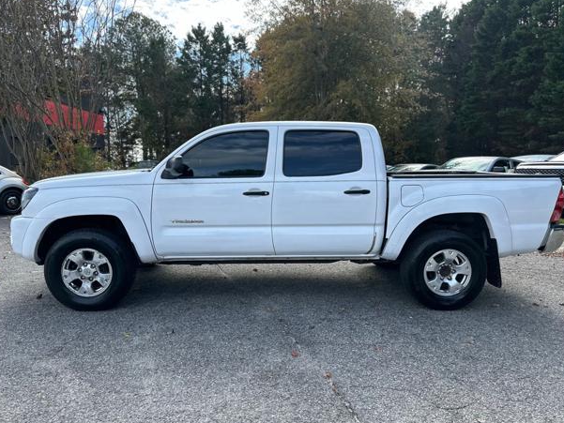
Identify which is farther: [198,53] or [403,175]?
[198,53]

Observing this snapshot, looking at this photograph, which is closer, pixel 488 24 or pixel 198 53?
pixel 488 24

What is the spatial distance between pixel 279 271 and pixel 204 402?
3.37 m

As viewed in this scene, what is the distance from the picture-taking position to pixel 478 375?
3.30 metres

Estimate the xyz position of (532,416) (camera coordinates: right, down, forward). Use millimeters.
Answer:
(1602, 1315, 2776)

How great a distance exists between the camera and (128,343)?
12.5 feet

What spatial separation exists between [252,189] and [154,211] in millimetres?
1057

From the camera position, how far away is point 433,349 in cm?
373

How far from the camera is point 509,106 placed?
38.7 meters

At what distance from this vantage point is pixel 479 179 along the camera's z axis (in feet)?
15.1

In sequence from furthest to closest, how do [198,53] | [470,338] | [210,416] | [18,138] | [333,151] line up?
[198,53], [18,138], [333,151], [470,338], [210,416]

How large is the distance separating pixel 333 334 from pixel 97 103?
14173 millimetres

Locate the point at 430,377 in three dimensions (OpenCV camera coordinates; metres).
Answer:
(1.12, 1.25, 3.26)

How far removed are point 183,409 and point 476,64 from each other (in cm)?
4444

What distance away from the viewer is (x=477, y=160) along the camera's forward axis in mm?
13954

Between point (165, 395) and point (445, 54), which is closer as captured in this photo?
point (165, 395)

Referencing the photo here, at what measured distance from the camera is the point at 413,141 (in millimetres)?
37177

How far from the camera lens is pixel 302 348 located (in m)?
3.72

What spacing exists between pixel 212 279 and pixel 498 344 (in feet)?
11.4

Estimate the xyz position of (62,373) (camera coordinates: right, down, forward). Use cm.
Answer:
(-168, 124, 328)

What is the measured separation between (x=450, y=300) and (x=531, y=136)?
3693 centimetres

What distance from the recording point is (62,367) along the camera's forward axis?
11.1 feet

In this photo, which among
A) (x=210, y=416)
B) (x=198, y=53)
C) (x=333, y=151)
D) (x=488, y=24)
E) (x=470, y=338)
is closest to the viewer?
(x=210, y=416)
